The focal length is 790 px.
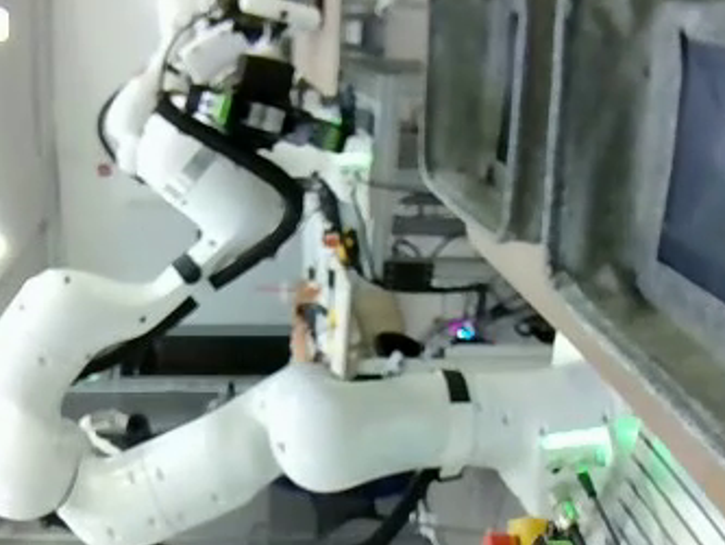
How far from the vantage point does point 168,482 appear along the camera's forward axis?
77.9 cm

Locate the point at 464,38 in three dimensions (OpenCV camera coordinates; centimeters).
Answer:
(11.5, -25.8, 84.9)

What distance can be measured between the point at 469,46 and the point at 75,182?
5289 millimetres

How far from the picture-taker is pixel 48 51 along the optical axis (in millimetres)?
5300

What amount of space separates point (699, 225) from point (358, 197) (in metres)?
1.725

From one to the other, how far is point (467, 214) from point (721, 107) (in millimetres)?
296

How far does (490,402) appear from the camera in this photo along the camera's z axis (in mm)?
870

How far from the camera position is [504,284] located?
2.596 metres

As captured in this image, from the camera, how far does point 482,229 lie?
67.2cm

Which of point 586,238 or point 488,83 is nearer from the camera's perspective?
point 586,238

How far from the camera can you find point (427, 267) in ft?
7.611

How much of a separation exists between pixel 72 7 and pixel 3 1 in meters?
1.007

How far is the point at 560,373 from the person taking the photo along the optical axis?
920mm

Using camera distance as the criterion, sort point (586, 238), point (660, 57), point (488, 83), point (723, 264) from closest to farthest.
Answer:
point (723, 264) → point (660, 57) → point (586, 238) → point (488, 83)

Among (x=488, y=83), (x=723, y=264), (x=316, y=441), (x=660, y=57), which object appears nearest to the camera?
(x=723, y=264)

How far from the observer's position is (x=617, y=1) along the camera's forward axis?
19.57 inches

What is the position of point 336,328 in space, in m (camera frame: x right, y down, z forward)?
(-0.080, 0.172, 2.477)

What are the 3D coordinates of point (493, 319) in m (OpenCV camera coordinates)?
(0.448, 0.154, 2.704)

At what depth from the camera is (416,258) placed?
7.628ft

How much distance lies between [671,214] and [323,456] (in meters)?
0.426

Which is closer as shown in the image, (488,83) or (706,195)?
(706,195)

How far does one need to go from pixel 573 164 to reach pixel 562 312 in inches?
7.86

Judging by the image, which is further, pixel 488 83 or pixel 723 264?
pixel 488 83
